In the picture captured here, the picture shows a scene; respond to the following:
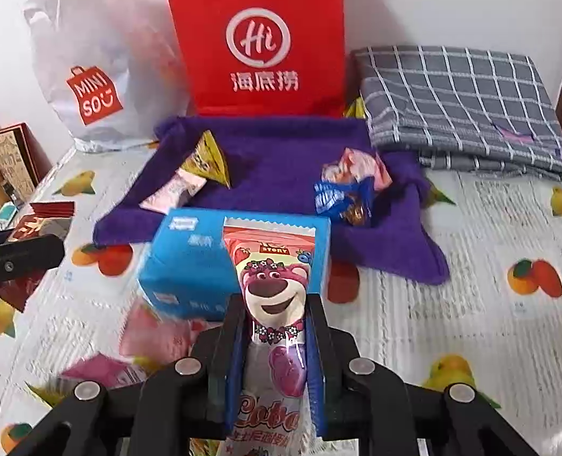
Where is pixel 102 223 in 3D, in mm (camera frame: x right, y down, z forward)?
(-215, -4, 356)

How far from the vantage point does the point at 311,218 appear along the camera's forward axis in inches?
11.30

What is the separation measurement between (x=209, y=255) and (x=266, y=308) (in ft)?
0.533

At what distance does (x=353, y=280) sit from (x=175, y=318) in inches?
6.62

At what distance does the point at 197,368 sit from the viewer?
0.256 feet

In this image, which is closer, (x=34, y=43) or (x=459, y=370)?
(x=459, y=370)

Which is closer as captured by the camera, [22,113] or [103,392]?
[103,392]

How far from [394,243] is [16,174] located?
96.0cm

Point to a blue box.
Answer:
(187, 268)

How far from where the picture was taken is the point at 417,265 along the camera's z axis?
295 mm

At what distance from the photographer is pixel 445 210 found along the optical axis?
0.355 meters

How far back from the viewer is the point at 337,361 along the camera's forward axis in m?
0.082

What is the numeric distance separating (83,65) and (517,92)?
2.251 ft

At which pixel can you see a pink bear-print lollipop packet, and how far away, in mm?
[271, 320], 108 mm

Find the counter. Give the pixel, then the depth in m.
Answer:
(508,338), 0.241 m

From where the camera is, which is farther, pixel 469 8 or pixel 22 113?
pixel 22 113

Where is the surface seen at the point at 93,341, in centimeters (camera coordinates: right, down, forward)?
(-18.4, 11.3, 27.3)

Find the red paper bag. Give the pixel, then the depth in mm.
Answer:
(262,31), 369 mm

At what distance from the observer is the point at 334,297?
29.7 centimetres

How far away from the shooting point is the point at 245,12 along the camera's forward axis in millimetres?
350

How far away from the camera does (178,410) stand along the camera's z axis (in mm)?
63
